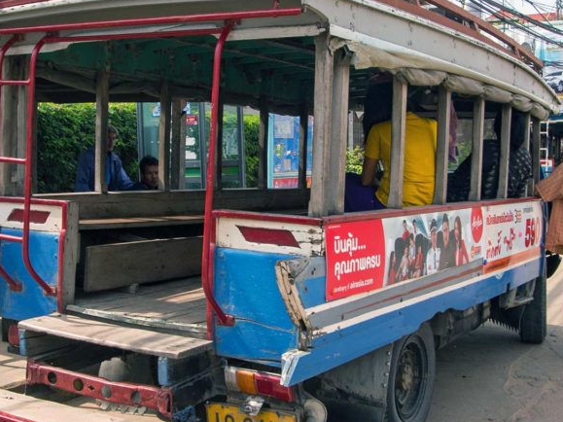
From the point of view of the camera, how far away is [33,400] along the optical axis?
12.3ft

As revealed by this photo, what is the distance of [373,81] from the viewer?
5.33m

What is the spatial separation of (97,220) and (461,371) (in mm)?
3244

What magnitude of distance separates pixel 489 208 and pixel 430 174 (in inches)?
34.8

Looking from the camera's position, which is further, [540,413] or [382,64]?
[540,413]

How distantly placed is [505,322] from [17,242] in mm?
4657

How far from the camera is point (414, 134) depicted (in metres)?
4.99

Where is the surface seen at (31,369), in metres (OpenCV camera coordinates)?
(-1.31, 0.83, 3.86)

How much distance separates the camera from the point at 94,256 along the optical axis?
14.6ft

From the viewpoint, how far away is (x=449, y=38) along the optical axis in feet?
15.7

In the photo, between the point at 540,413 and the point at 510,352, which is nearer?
the point at 540,413

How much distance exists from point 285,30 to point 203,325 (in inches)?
59.2

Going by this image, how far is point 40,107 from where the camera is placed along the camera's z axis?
9.03 m

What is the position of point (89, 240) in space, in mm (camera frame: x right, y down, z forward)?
(-1338, 207, 5161)

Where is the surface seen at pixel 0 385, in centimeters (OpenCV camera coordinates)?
(-195, 121, 509)

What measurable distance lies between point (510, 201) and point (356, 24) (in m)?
3.06

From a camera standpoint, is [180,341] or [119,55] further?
[119,55]

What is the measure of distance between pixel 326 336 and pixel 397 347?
0.96m

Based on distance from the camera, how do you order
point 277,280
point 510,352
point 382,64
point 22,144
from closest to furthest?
1. point 277,280
2. point 382,64
3. point 22,144
4. point 510,352

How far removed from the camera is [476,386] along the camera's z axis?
592cm

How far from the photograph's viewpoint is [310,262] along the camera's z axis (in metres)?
3.29

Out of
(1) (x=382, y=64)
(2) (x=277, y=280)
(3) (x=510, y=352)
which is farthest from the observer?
(3) (x=510, y=352)

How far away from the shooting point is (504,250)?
6.00 metres
